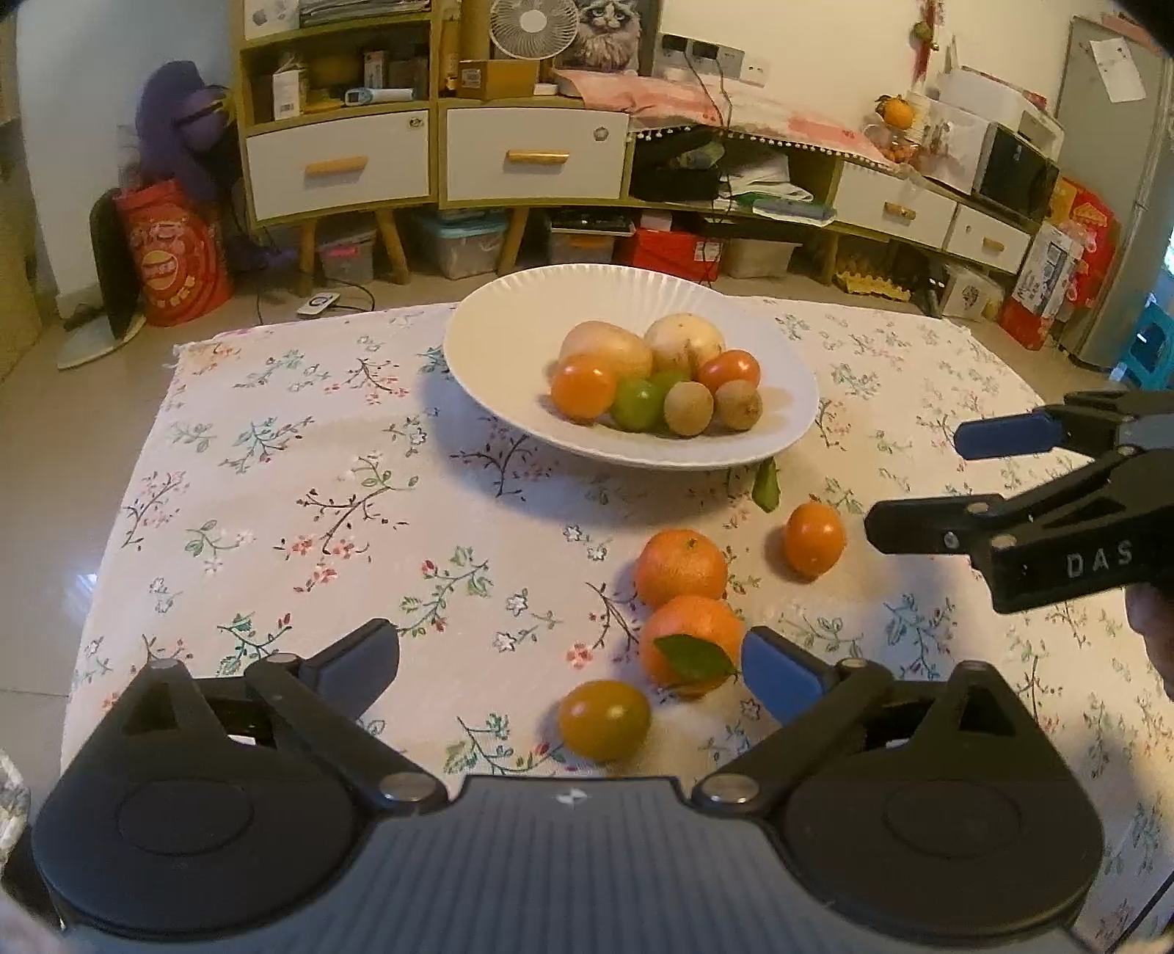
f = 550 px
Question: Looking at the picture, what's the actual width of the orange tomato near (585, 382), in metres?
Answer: 0.031 m

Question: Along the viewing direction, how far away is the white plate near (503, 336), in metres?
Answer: 0.309 m

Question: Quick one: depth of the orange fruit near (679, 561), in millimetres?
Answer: 208 mm

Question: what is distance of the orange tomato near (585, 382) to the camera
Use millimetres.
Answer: 255 mm

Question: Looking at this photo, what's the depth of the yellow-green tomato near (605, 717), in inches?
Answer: 6.6 in

